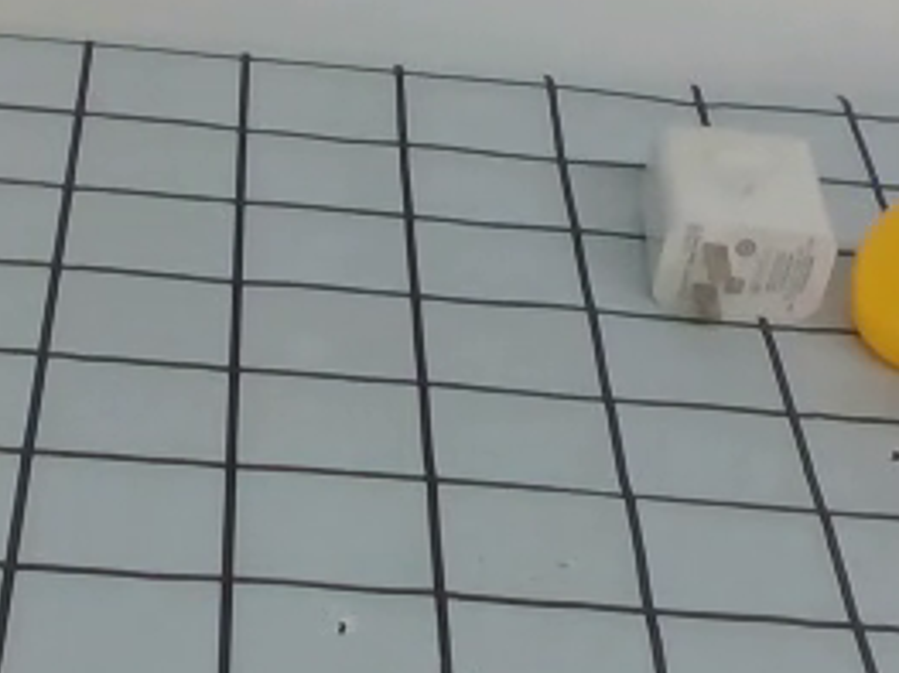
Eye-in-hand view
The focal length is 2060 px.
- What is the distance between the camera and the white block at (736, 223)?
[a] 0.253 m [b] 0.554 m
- [b]
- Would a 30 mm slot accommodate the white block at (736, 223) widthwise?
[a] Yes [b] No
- [b]
